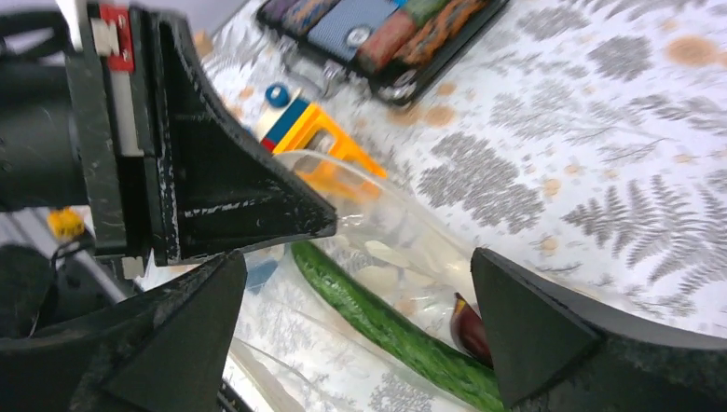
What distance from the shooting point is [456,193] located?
15.69 inches

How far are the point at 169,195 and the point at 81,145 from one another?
34 millimetres

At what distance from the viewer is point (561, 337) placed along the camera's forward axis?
84 mm

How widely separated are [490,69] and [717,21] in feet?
0.720

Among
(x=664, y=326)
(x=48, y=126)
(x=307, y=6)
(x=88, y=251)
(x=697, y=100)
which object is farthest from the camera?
(x=307, y=6)

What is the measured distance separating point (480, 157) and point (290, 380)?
281mm

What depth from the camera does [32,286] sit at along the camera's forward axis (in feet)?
1.156

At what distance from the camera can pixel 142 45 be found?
0.435 feet

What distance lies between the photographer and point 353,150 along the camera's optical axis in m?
0.433

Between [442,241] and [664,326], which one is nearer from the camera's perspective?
[664,326]

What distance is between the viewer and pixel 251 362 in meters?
0.376

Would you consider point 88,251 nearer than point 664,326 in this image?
No

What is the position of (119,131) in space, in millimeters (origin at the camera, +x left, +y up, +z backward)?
(84, 26, -138)

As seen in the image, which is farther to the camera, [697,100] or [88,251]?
[88,251]

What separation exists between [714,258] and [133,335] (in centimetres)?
39.4

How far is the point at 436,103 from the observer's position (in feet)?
1.496

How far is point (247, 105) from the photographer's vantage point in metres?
0.545

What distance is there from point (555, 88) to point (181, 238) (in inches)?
15.76

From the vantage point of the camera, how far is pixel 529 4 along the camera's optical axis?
0.488m

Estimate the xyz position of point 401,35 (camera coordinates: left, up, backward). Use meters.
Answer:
(-0.043, 0.196, -0.466)

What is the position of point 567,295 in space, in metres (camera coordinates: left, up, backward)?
(-0.049, -0.022, -0.097)

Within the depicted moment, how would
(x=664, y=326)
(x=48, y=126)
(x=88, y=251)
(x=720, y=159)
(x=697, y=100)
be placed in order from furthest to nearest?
(x=88, y=251), (x=697, y=100), (x=720, y=159), (x=48, y=126), (x=664, y=326)

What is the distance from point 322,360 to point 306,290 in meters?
0.069
